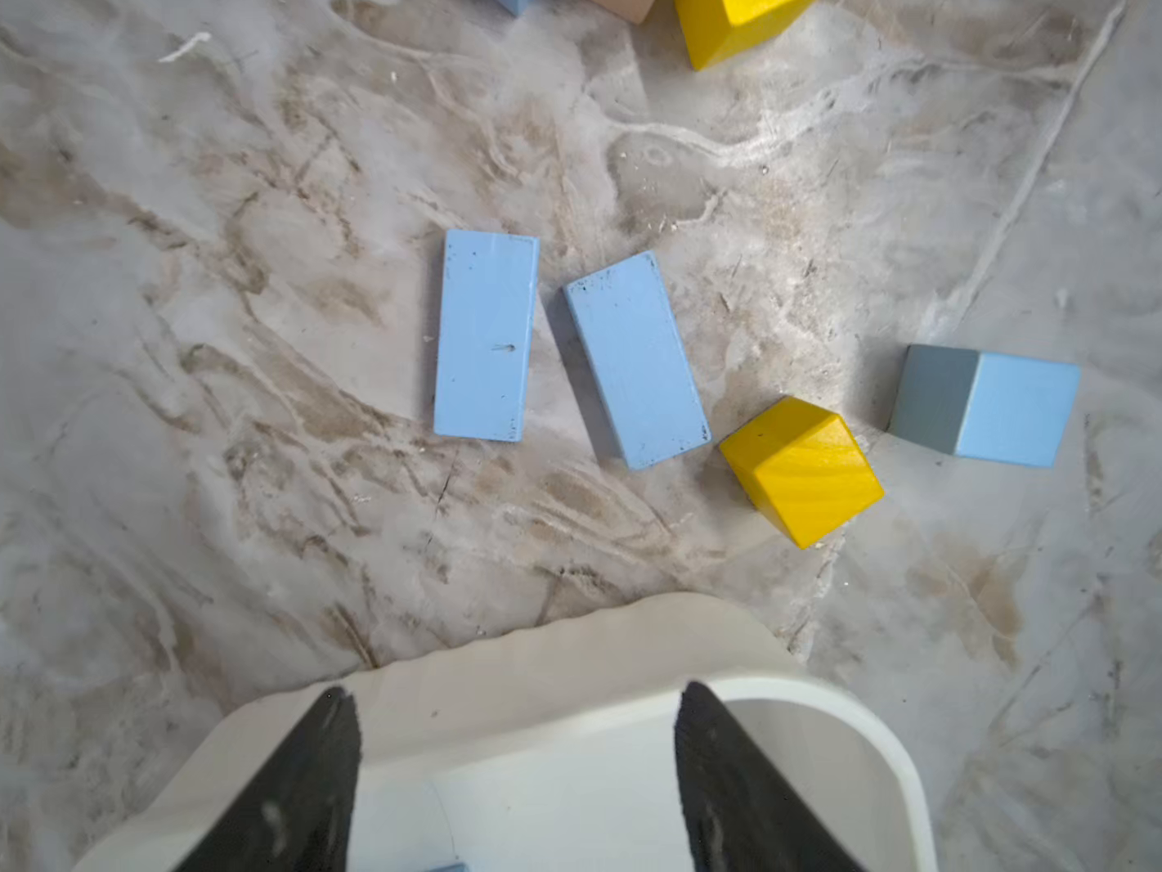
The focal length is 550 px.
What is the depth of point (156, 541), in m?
0.20
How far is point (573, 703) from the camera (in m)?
0.14
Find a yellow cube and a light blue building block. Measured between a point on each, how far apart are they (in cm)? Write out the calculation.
Yellow cube: at (797, 460), depth ≈ 16.3 cm
Light blue building block: at (982, 406), depth ≈ 16.0 cm
Difference across the image ≈ 5.4 cm
Depth difference = 16.3 - 16.0 = 0.3 cm
Straight-line distance = sqrt(difference across the image^2 + depth difference^2) = sqrt(5.4^2 + 0.3^2) = 5.4 cm
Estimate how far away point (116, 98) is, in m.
0.17
